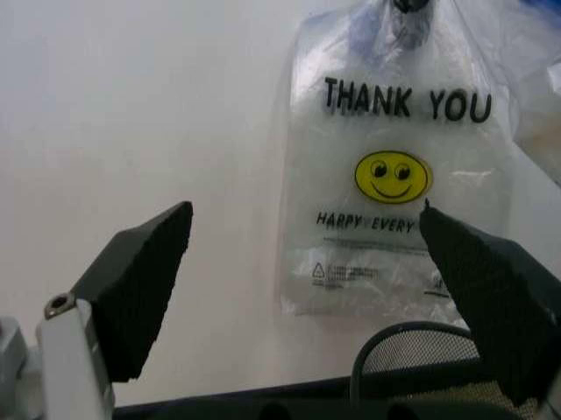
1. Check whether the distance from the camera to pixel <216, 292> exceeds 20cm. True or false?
True.
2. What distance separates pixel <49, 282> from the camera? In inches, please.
About 17.2in from the camera.
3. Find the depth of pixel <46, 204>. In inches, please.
About 16.2in from the camera.
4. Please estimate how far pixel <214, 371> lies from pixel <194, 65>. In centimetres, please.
My estimate is 39.7cm.
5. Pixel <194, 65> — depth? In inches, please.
It's 15.8in away.
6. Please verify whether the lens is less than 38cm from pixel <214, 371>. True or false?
False.
